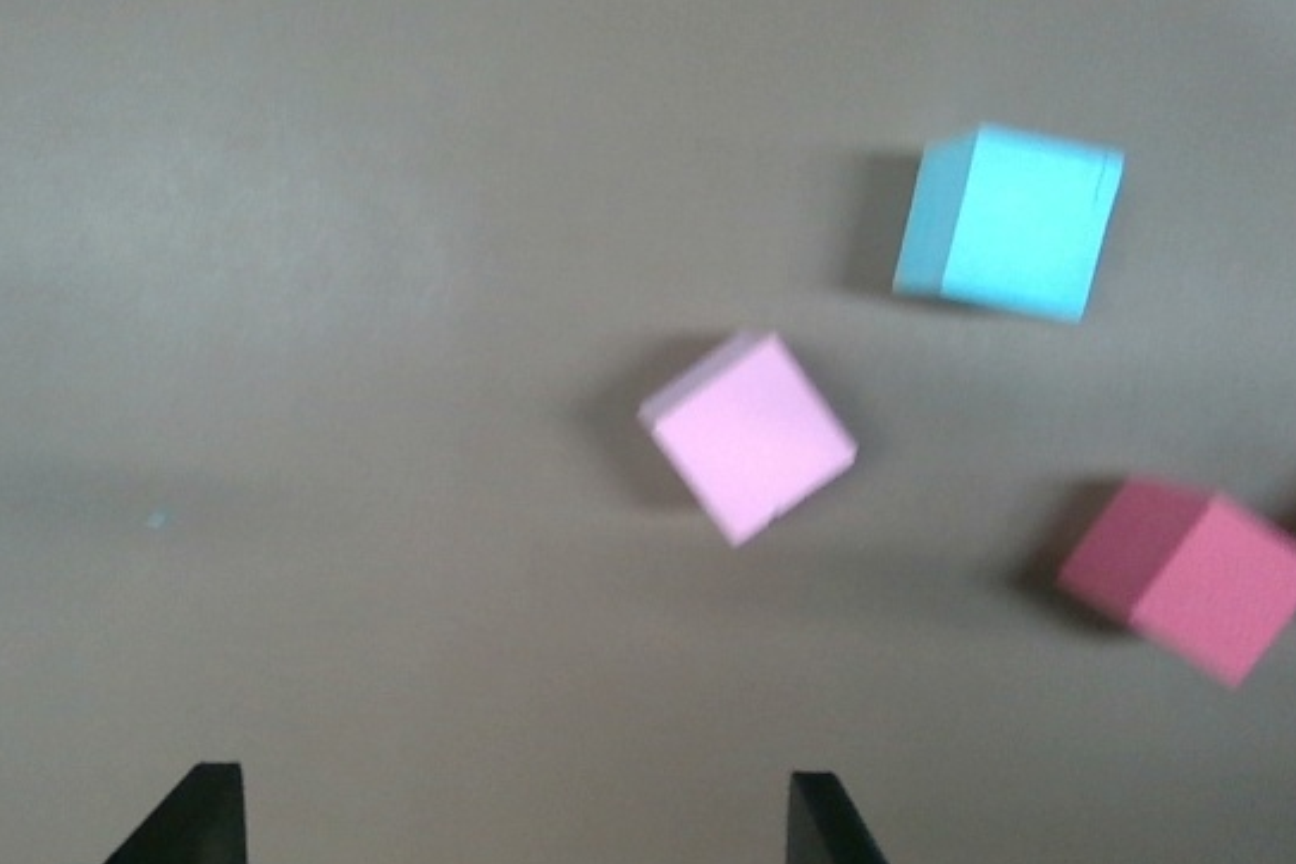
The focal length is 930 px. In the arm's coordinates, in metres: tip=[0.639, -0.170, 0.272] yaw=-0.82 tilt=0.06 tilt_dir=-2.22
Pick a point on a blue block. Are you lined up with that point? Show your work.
Blue block: at (1010, 220)
Going straight down, the gripper lands at: (548, 515)
Offset right in the image ≈ 0.184 m
Offset up in the image ≈ 0.127 m
Image right, in the arm's axes = (cos(yaw), sin(yaw)) = (cos(-0.82), sin(-0.82)) = (0.682, -0.731)
Image up, in the arm's axes = (-sin(yaw), cos(yaw)) = (0.731, 0.682)
Move = offset right × image right + offset up × image up = 0.184 × (0.682, -0.731) + 0.127 × (0.731, 0.682) = (0.218, -0.048) m
Goal = tip + move = (0.639, -0.170) + (0.218, -0.048) = (0.857, -0.218) m
Length of the move = √(0.218² + (-0.048)²) = 0.223 m
Lined up (within 0.02 m)? 0.223 ≥ 0.02, so no
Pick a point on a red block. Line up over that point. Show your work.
Red block: at (1192, 578)
Going straight down, the gripper lands at: (548, 515)
Offset right in the image ≈ 0.271 m
Offset up in the image ≈ -0.020 m
Image right, in the arm's axes = (cos(yaw), sin(yaw)) = (cos(-0.82), sin(-0.82)) = (0.682, -0.731)
Image up, in the arm's axes = (-sin(yaw), cos(yaw)) = (0.731, 0.682)
Move = offset right × image right + offset up × image up = 0.271 × (0.682, -0.731) + (-0.020) × (0.731, 0.682) = (0.170, -0.212) m
Goal = tip + move = (0.639, -0.170) + (0.170, -0.212) = (0.809, -0.382) m
Length of the move = √(0.170² + (-0.212)²) = 0.272 m
Lined up before the move (within 0.02 m)? 0.272 ≥ 0.02, so no
